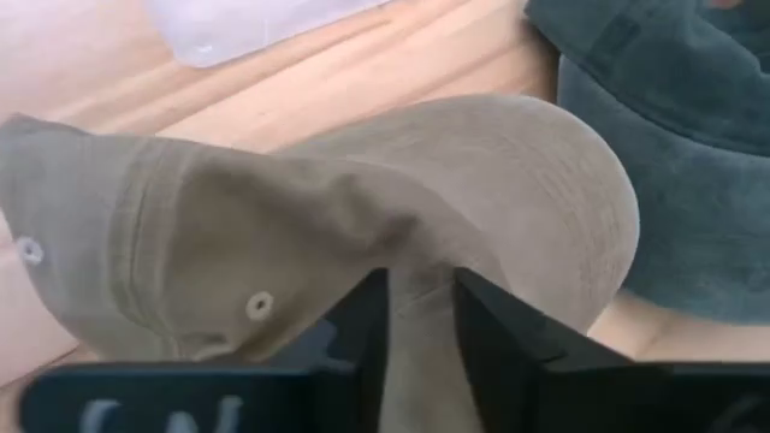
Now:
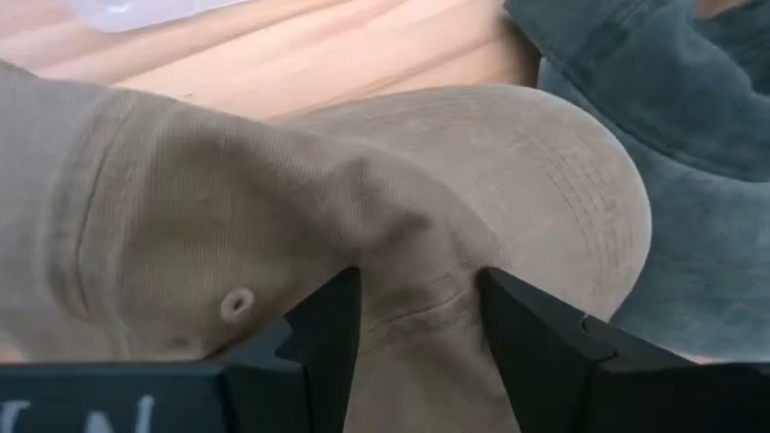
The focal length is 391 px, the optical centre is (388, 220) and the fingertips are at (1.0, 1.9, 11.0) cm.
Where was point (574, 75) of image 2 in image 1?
[592, 68]
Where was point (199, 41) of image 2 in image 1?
[269, 67]
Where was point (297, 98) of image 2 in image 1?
[350, 109]
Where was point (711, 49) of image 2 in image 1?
[718, 35]
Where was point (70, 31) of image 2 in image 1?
[171, 70]
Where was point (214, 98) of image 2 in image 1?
[280, 114]
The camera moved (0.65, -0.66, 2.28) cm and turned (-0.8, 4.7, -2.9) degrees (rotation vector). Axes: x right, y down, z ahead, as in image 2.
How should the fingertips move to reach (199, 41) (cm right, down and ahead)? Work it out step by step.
In image 1: (269, 67)
Lens distortion: small
With the camera's turn undone = (269, 67) rotated by (0.8, -4.7, 2.9) degrees = (241, 49)
Disparity in x = 241 − 199 = 42 px
Pixels from centre = 241 − 388 = -147 px
Depth = (focal length × move right − pixels from centre × move ahead) ÷ disparity = (391 × 0.65 − (-147) × 2.28) ÷ 42 = (254.15 − (-335.16)) ÷ 42 = 589.31 ÷ 42 = 14.0 cm
Right of the camera ≈ -6.9 cm
Down from the camera ≈ -6.5 cm
From the fingertips = (right, down, depth) − fingertips = (-6.9, -6.5, 14.0) − (1.0, 1.9, 11.0) = (-7.9, -8.4, 3.0) cm
Between the fingers? no
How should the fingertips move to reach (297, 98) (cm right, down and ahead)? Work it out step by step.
In image 1: (350, 109)
Lens distortion: small
With the camera's turn undone = (350, 109) rotated by (0.8, -4.7, 2.9) degrees = (323, 99)
Disparity in x = 323 − 297 = 26 px
Pixels from centre = 323 − 388 = -65 px
Depth = (focal length × move right − pixels from centre × move ahead) ÷ disparity = (391 × 0.65 − (-65) × 2.28) ÷ 26 = (254.15 − (-148.2)) ÷ 26 = 402.35 ÷ 26 = 15.5 cm
Right of the camera = (x − centre x) × depth ÷ focal length = (297 − 388) × 15.5 ÷ 391 = -3.6 cm
Down from the camera = (y − centre y) × depth ÷ focal length = (98 − 220) × 15.5 ÷ 391 = -4.8 cm
From the fingertips = (right, down, depth) − fingertips = (-3.6, -4.8, 15.5) − (1.0, 1.9, 11.0) = (-4.6, -6.7, 4.5) cm
Between the fingers? no
